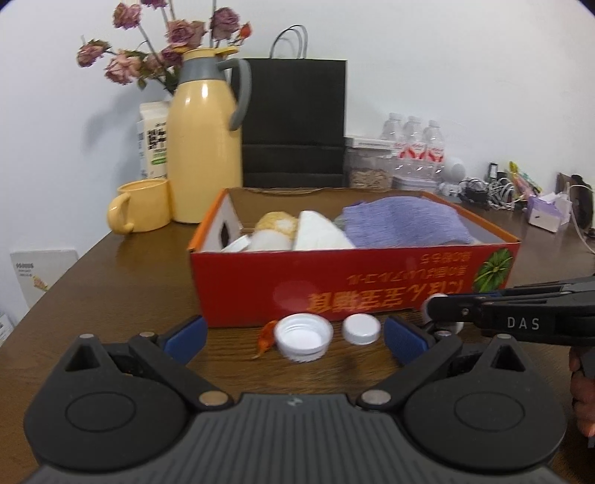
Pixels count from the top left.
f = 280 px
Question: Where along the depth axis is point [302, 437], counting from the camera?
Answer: 0.047m

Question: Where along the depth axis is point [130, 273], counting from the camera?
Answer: 0.299m

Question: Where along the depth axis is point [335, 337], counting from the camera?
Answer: 0.215m

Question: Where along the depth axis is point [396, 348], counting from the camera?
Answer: 0.121m

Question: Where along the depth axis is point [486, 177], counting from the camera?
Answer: 0.740m

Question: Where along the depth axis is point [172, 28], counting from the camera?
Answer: 0.345m

